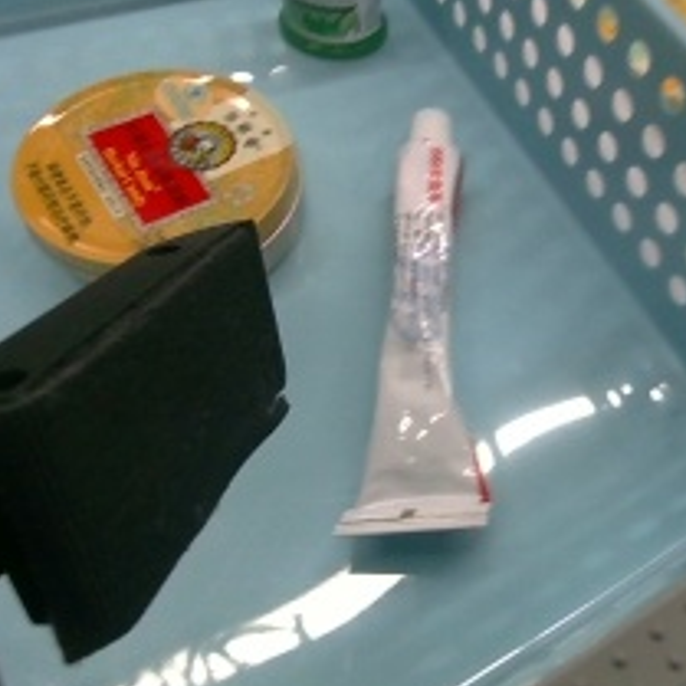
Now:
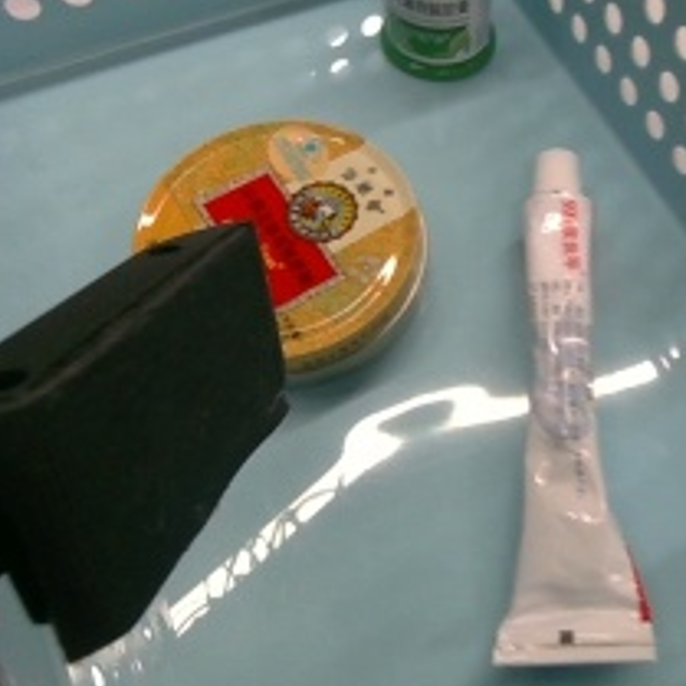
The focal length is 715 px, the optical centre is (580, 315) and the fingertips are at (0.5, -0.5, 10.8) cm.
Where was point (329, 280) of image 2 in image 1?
[203, 202]
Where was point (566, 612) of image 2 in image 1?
[413, 497]
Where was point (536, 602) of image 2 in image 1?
[384, 487]
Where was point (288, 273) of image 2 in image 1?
[164, 195]
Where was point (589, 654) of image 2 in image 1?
[427, 527]
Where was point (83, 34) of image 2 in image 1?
out of view
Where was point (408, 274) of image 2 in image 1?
[279, 200]
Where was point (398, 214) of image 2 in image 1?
[274, 150]
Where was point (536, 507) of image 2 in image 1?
[387, 402]
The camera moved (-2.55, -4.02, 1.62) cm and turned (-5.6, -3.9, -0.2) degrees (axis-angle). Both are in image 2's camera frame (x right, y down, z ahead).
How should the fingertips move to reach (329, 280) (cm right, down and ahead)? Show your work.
In image 1: (203, 202)
Lens distortion: small
With the camera's turn undone = (203, 202) rotated by (5.6, 3.9, 0.2) degrees = (257, 133)
Parallax in y = 133 − 280 = -147 px
Pixels from centre = 133 − 315 = -182 px
Depth = (focal length × move down − pixels from centre × move ahead) / parallax = (715 × (-4.02) − (-182) × 1.62) / (-147) = (-2874.3 − (-294.84)) / (-147) = -2579.46 / (-147) = 17.5 cm
Right of the camera = (x − centre x) × depth / focal length = (329 − 580) × 17.5 / 715 = -6.1 cm
Down from the camera = (y − centre y) × depth / focal length = (280 − 315) × 17.5 / 715 = -0.9 cm
Offset = (right, down, depth) − fingertips = (-6.1, -0.9, 17.5) − (0.5, -0.5, 10.8) = (-6.6, -0.4, 6.7) cm
Between the fingers? no
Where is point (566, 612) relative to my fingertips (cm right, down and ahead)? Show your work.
In image 1: (413, 497)
Lens distortion: small
With the camera's turn undone = (413, 497) rotated by (5.6, 3.9, 0.2) degrees = (466, 422)
Parallax in y = 422 − 612 = -190 px
Pixels from centre = 422 − 315 = 107 px
Depth = (focal length × move down − pixels from centre × move ahead) / parallax = (715 × (-4.02) − 107 × 1.62) / (-190) = (-2874.3 − 173.34) / (-190) = -3047.64 / (-190) = 16.0 cm
Right of the camera = (x − centre x) × depth / focal length = (566 − 580) × 16.0 / 715 = -0.3 cm
Down from the camera = (y − centre y) × depth / focal length = (612 − 315) × 16.0 / 715 = 6.6 cm
Offset = (right, down, depth) − fingertips = (-0.3, 6.6, 16.0) − (0.5, -0.5, 10.8) = (-0.8, 7.1, 5.2) cm
Between the fingers? no
